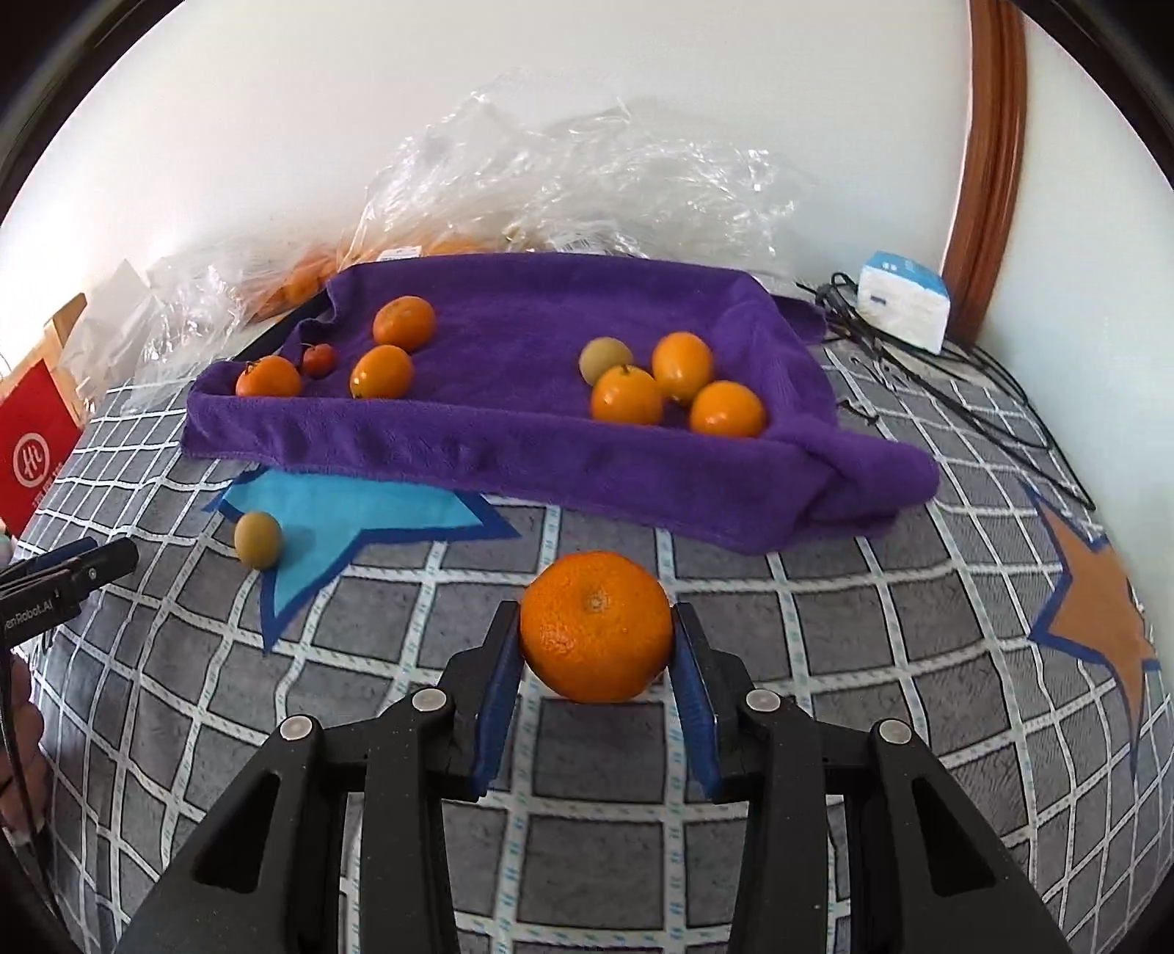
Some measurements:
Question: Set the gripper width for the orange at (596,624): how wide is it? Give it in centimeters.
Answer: 3.7 centimeters

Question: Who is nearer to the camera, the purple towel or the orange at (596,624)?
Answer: the orange

